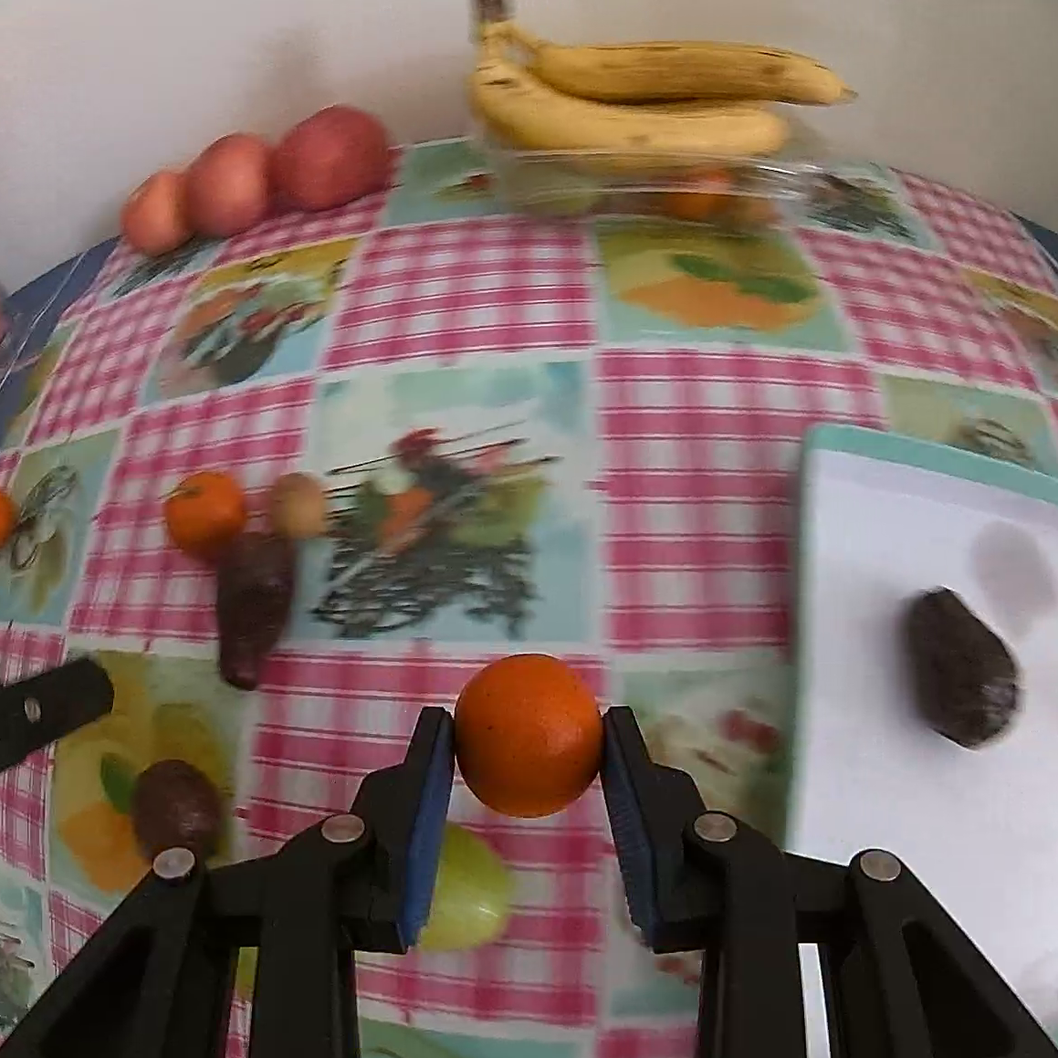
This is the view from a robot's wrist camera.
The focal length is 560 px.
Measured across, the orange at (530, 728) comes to 3 centimeters.
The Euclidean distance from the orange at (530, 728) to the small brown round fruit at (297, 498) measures 13 centimeters.
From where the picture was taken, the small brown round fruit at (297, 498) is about 19 centimeters away.
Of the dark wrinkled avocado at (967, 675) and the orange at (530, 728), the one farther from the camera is the dark wrinkled avocado.
